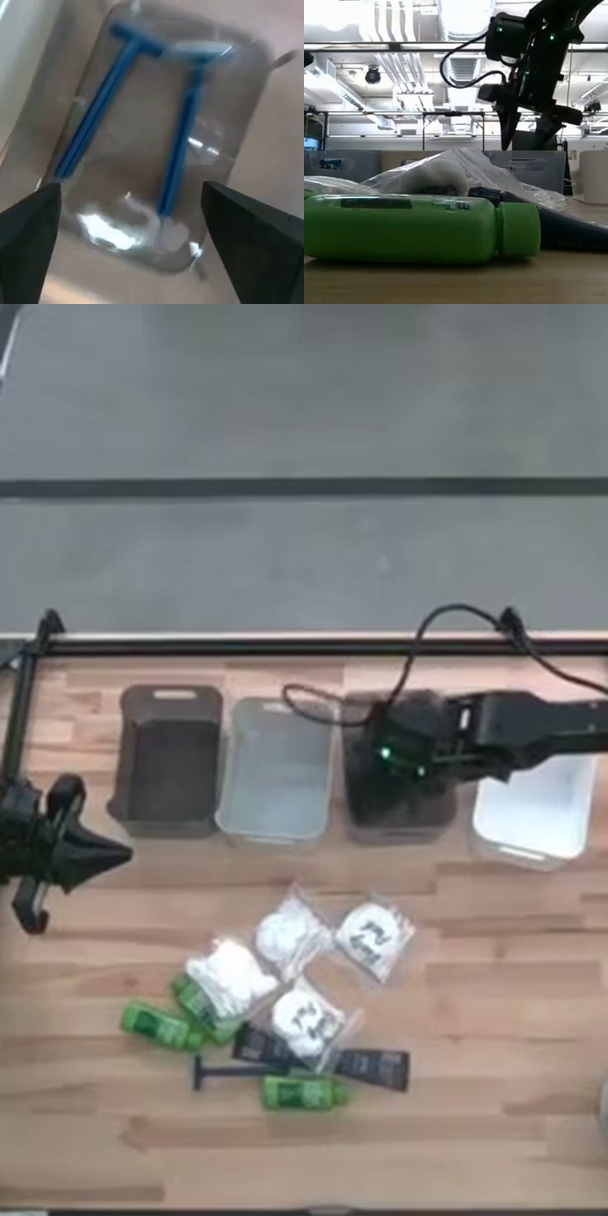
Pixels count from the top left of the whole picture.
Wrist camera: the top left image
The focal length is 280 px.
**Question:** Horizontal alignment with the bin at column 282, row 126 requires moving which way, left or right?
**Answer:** Right, I think.

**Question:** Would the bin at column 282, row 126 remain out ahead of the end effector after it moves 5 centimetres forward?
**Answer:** Yes.

